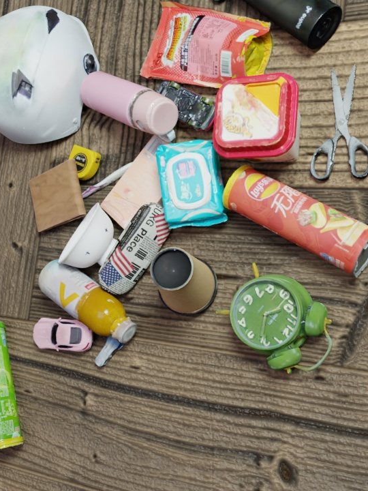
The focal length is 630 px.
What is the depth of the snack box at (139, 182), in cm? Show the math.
Opposite edges: (169, 142), (111, 218)
Actual size across the view ≈ 15.6 cm
Apparent size = √((169 - 111)² + (218 - 142)²) = 96 px
Depth = focal length · actual size / apparent size = 630 · 15.6 / 96 = 102.4 cm
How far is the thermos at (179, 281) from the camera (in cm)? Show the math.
Opposite edges: (150, 276), (216, 276)
Actual size across the view ≈ 9.6 cm
Apparent size = 216 - 150 = 66 px
Depth = focal length · actual size / apparent size = 630 · 9.6 / 66 = 91.6 cm
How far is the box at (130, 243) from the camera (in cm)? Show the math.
Opposite edges: (162, 207), (106, 290)
Actual size across the view ≈ 16.1 cm
Apparent size = √((162 - 106)² + (290 - 207)²) = 100 px
Depth = focal length · actual size / apparent size = 630 · 16.1 / 100 = 101.4 cm
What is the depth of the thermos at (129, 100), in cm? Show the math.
Opposite edges: (80, 85), (177, 121)
Actual size across the view ≈ 16.7 cm
Apparent size = √((177 - 80)² + (121 - 85)²) = 103 px
Depth = focal length · actual size / apparent size = 630 · 16.7 / 103 = 102.1 cm
